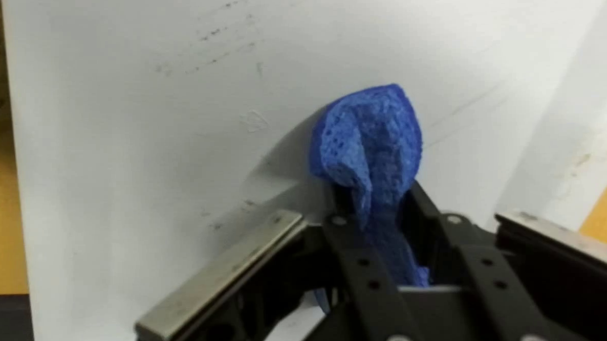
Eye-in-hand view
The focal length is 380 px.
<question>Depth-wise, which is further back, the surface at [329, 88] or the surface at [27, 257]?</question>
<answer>surface at [27, 257]</answer>
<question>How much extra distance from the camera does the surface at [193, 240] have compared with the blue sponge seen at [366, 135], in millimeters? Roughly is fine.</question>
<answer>53</answer>
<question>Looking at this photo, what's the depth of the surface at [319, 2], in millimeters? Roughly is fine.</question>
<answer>148</answer>
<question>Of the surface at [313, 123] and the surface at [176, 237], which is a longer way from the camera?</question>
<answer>surface at [176, 237]</answer>
